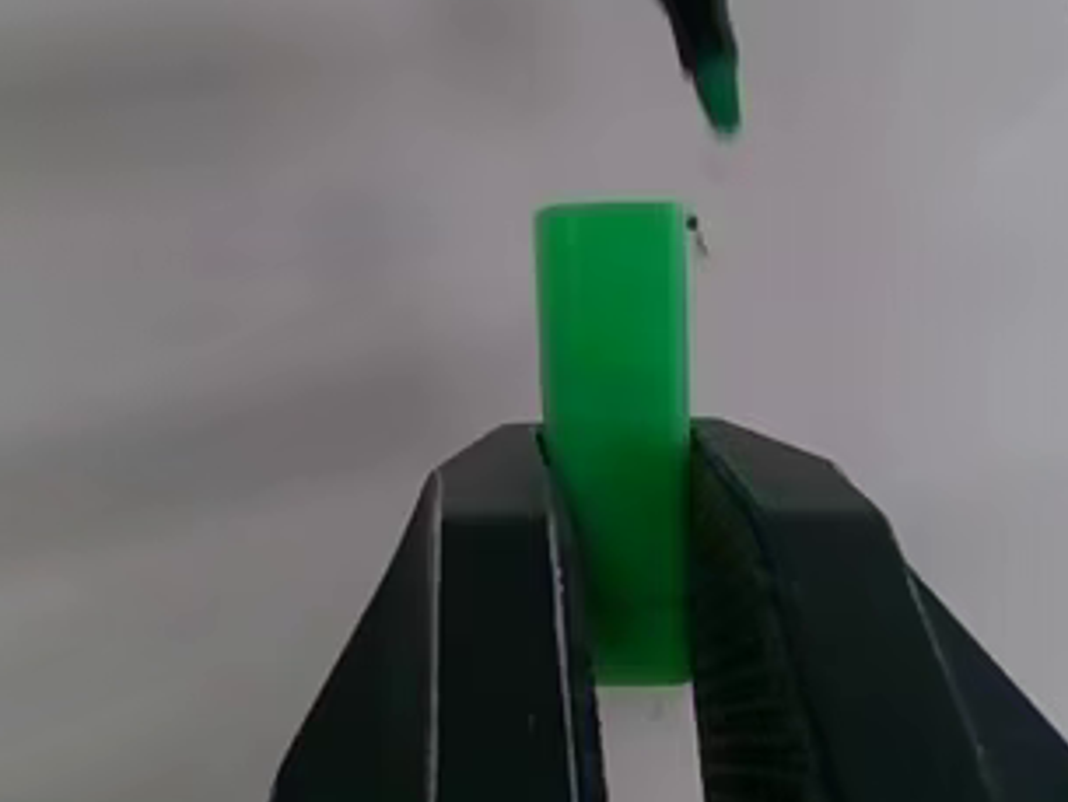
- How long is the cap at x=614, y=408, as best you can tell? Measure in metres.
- Approx. 0.033m
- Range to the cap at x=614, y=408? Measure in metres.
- Approx. 0.094m
